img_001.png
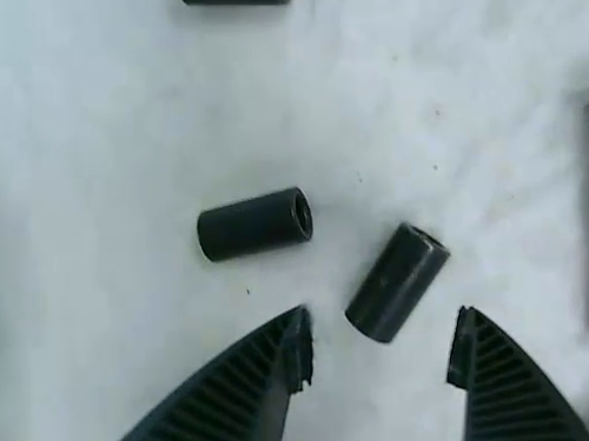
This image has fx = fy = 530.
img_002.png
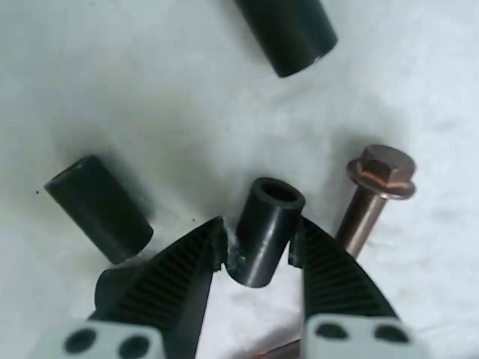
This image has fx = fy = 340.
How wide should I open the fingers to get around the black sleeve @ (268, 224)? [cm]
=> approx. 1.9 cm
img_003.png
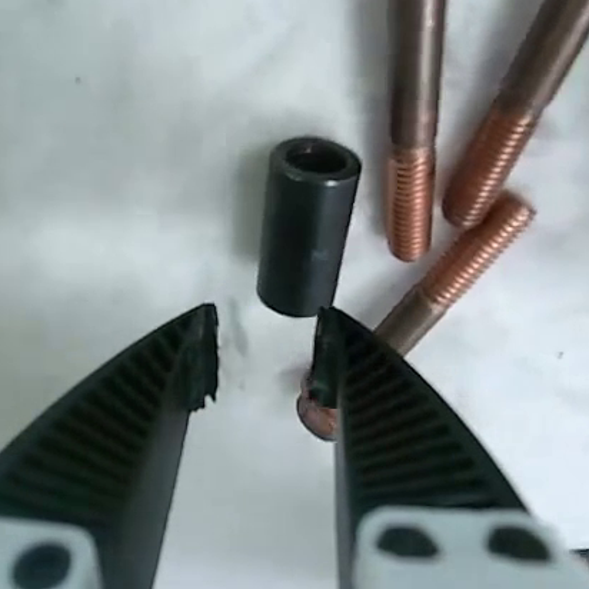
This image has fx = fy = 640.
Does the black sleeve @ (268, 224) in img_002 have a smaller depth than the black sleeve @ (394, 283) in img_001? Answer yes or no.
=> yes
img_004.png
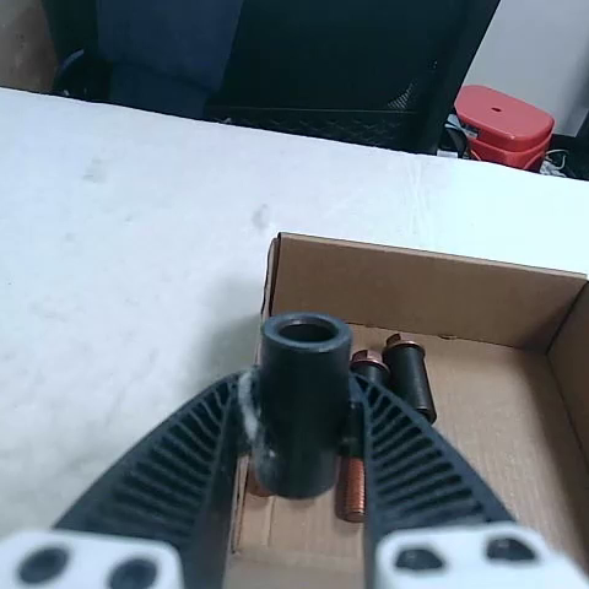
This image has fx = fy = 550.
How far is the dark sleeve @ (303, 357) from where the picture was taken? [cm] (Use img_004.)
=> approx. 11.2 cm
